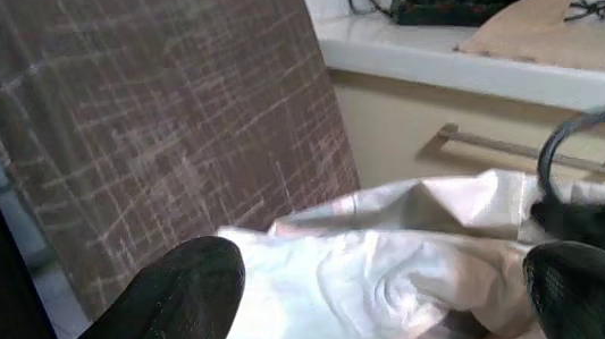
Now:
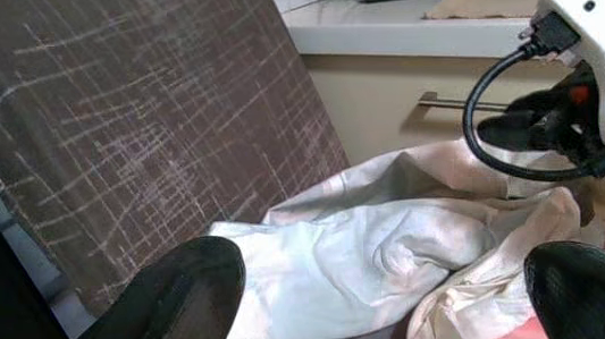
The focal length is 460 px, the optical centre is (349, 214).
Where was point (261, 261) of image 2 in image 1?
[262, 274]
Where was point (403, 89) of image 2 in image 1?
[425, 117]
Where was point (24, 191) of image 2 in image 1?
[31, 171]
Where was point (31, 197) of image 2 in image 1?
[37, 178]
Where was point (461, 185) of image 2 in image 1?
[474, 223]
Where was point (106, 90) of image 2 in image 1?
[130, 78]
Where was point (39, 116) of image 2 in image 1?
[58, 96]
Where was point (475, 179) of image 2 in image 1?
[488, 219]
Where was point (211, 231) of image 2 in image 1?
[219, 233]
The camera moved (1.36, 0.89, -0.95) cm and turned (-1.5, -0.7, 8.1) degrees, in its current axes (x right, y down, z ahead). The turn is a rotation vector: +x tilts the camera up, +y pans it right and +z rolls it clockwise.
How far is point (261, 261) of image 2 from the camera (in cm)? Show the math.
In image 1: (262, 274)
Lens distortion: small
With the camera's turn undone = (262, 274) rotated by (1.5, 0.7, -8.1) degrees = (276, 273)
Parallax in x = 276 - 261 = 15 px
Pixels from centre = 276 - 349 = -73 px
Depth = (focal length * move right - pixels from centre * move ahead) / parallax = (460 * 1.36 - (-73) * (-0.95)) / 15 = (625.6 - 69.35) / 15 = 556.25 / 15 = 37.1 cm
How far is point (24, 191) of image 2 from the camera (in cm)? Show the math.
In image 1: (31, 171)
Lens distortion: small
With the camera's turn undone = (31, 171) rotated by (1.5, 0.7, -8.1) degrees = (35, 204)
Parallax in y = 204 - 191 = 13 px
Pixels from centre = 204 - 214 = -10 px
Depth = (focal length * move down - pixels from centre * move ahead) / parallax = (460 * 0.89 - (-10) * (-0.95)) / 13 = (409.4 - 9.5) / 13 = 399.9 / 13 = 30.8 cm
